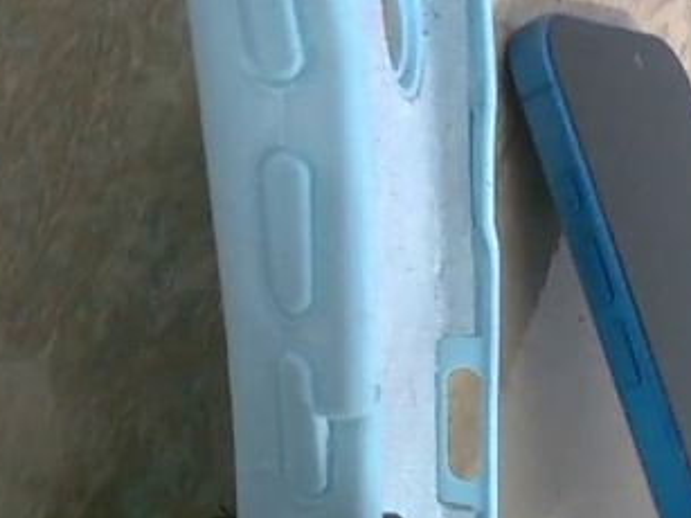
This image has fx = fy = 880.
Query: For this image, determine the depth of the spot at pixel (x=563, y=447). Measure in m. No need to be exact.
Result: 0.19 m
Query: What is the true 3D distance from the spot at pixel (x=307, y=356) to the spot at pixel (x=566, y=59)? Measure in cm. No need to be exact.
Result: 11 cm
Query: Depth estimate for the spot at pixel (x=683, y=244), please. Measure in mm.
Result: 186 mm
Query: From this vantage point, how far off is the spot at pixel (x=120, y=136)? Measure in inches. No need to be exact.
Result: 4 in
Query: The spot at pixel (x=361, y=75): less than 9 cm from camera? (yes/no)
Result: Yes
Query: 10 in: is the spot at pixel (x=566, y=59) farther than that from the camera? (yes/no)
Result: No
